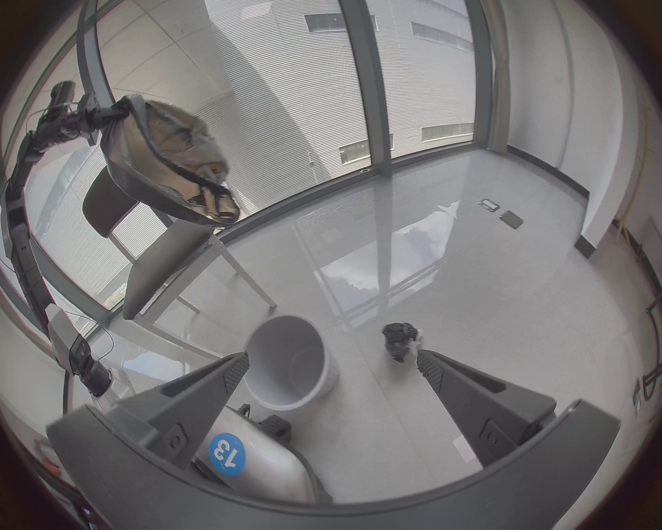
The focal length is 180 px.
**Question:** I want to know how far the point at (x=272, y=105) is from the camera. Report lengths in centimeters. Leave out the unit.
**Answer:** 80.8

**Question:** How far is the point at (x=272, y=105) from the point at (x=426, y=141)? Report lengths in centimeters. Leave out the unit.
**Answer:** 132.0

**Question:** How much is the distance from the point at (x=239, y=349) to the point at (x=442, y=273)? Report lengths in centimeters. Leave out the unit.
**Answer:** 91.0

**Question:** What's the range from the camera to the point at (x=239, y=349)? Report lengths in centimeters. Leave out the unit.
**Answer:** 66.3

